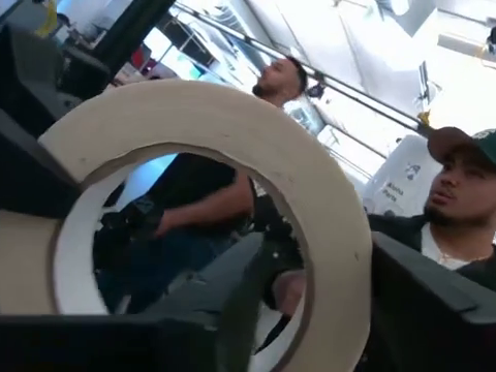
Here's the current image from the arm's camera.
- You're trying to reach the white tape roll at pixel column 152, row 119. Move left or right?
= left
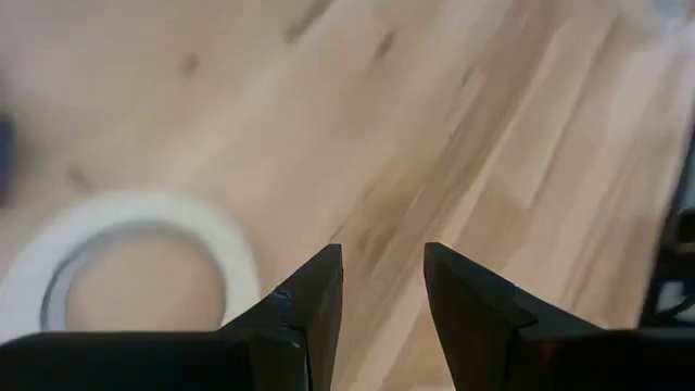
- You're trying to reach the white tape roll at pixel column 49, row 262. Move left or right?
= left
